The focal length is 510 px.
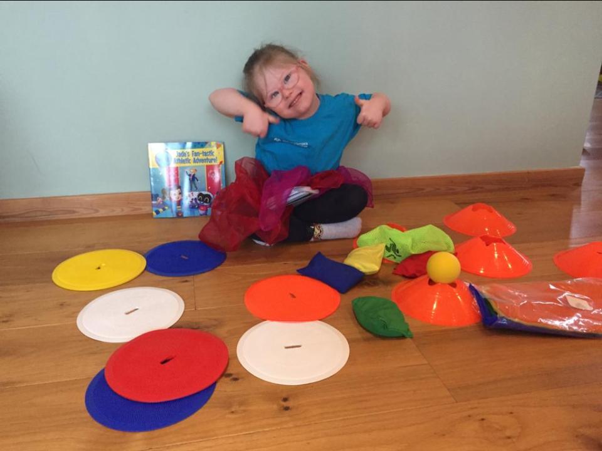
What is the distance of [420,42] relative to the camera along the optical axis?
1314 millimetres

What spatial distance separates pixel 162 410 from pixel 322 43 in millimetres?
945

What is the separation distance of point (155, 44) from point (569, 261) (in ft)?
3.39

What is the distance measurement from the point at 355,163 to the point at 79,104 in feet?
2.34

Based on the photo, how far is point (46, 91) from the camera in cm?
120

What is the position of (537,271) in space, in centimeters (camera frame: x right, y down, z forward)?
(48, 9, 103)

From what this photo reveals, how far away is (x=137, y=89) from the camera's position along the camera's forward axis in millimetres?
1228

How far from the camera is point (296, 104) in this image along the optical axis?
1153 mm

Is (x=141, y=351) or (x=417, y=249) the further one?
(x=417, y=249)

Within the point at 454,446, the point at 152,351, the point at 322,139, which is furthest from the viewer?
the point at 322,139

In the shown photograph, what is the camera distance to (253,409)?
2.20 ft

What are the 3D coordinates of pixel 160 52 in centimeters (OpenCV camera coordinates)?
(-33, -41, 121)

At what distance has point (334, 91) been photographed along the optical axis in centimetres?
132

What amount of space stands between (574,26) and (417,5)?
459mm

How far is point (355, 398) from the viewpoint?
688 millimetres

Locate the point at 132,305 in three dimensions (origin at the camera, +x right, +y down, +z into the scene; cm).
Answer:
(-30, 14, 90)

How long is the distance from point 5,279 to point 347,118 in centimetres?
81

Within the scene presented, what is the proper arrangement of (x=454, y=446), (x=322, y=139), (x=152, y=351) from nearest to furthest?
(x=454, y=446), (x=152, y=351), (x=322, y=139)

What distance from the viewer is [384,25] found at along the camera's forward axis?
1.27m

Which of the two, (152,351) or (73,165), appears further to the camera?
(73,165)

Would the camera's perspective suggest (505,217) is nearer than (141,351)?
No

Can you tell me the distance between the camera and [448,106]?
141 cm

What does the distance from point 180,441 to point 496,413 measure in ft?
1.32
